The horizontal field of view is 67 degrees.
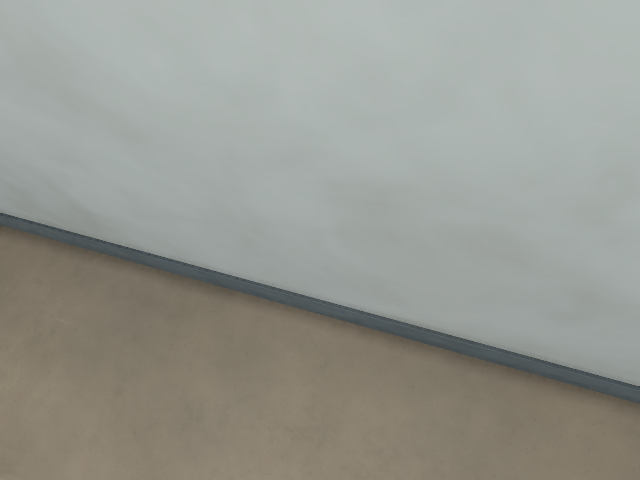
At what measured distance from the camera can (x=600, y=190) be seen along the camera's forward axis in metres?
0.507

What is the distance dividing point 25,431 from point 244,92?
1.130m

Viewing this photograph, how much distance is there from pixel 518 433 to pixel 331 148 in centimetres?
85.8

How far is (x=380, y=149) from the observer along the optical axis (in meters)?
0.563

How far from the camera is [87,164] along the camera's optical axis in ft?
2.872

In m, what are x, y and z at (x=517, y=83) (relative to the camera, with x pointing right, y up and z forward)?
(0.171, 0.135, 0.418)

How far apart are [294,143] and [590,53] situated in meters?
0.337

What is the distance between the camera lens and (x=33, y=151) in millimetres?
900

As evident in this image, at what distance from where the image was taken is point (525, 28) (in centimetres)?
36.9

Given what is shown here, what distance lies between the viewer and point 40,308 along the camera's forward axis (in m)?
1.354

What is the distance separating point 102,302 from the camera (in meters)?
1.342

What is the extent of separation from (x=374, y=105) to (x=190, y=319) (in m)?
0.957

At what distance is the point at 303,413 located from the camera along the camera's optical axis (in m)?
1.157

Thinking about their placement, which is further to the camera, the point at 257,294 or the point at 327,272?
the point at 257,294

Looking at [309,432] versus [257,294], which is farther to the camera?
[257,294]

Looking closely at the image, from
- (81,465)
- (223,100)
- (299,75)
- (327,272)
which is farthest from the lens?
(81,465)

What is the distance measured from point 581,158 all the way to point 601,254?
0.199m

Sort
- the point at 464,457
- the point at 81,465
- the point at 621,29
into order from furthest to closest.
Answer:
the point at 81,465, the point at 464,457, the point at 621,29

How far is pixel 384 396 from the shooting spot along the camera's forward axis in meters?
1.155

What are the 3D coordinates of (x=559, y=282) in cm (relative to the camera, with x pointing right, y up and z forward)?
(35.5, -6.3, 71.6)

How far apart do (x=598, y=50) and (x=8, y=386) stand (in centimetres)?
146.2

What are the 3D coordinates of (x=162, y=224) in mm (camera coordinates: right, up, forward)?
(-340, 33, 1042)

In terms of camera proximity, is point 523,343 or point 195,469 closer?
point 523,343
